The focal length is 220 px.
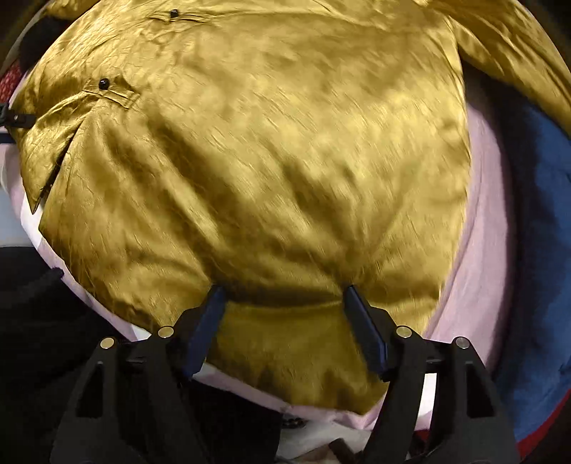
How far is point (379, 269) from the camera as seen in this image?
11.7 centimetres

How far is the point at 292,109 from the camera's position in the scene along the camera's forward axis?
0.106 meters

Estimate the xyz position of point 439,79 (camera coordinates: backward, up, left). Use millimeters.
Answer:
(-111, 132, -131)

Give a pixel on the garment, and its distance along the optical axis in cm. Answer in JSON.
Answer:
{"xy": [268, 160], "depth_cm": 10.7}

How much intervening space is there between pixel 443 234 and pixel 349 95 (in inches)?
4.18

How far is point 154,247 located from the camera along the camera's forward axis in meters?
0.106

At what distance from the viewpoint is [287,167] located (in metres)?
0.108

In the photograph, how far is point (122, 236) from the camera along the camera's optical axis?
0.103m

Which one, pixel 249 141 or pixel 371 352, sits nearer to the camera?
pixel 371 352

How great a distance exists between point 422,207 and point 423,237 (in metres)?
0.018

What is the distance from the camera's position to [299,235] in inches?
4.40

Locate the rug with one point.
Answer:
[481, 250]

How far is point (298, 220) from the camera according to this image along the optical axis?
11.1 cm

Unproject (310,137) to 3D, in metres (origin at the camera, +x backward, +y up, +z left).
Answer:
(-0.108, 0.053, -0.014)

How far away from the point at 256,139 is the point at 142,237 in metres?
0.083

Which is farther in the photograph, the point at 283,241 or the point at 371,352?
the point at 283,241

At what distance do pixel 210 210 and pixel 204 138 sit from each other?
0.128 ft

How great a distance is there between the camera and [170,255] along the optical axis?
0.356 feet
